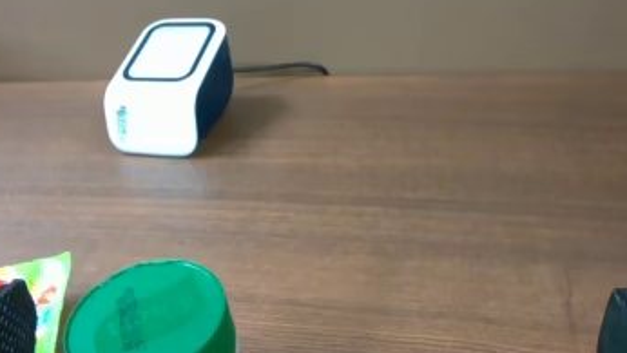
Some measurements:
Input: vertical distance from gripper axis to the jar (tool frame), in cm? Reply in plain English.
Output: Shift 10.5 centimeters down to line up.
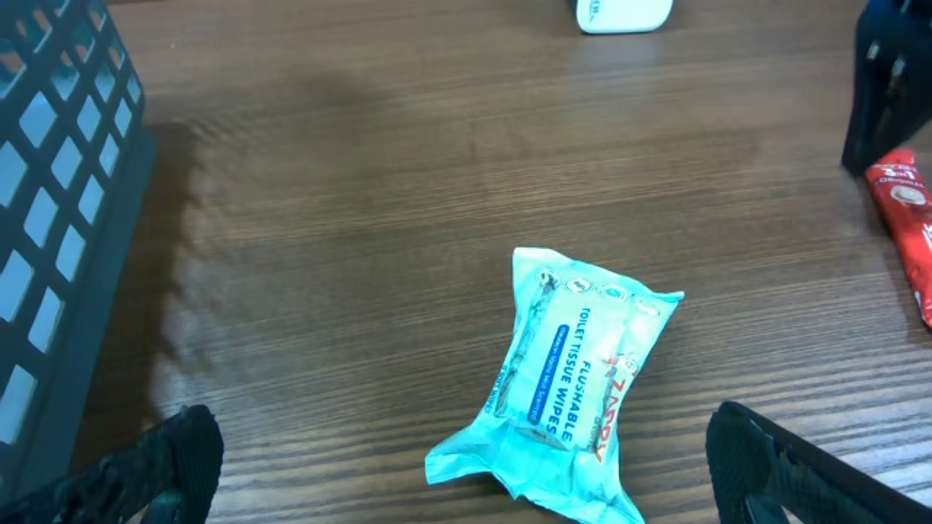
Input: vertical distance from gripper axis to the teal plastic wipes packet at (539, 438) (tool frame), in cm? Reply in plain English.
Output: Shift 6.0 centimeters down to line up.
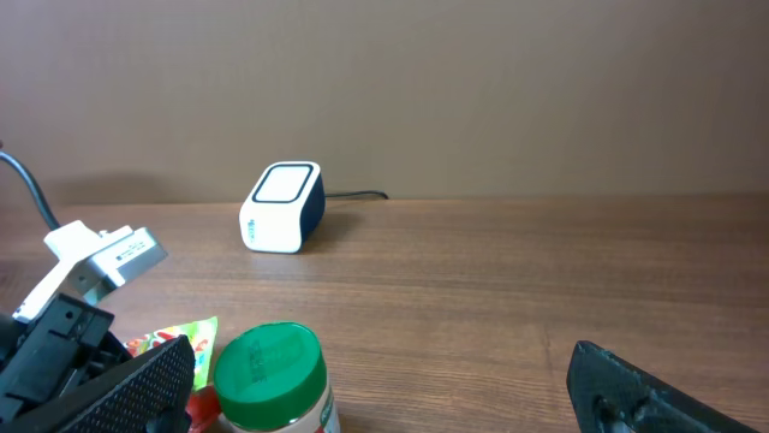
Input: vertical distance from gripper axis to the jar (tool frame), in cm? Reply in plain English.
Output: Shift 10.4 centimeters down to line up.
